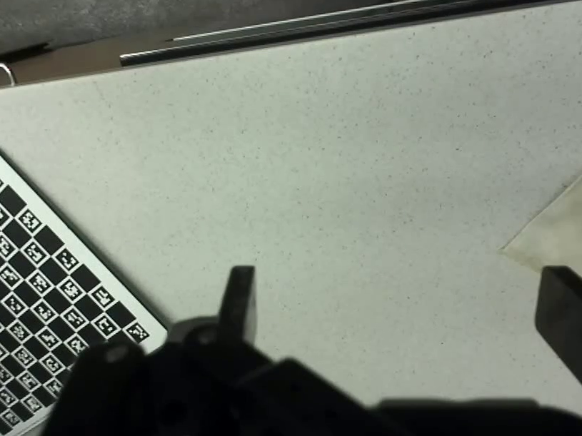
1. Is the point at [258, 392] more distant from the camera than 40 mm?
yes
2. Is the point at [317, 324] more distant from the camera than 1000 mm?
no
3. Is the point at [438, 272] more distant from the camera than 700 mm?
no
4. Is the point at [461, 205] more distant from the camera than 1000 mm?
no
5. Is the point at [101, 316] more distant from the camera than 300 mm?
yes
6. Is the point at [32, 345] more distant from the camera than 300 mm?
yes
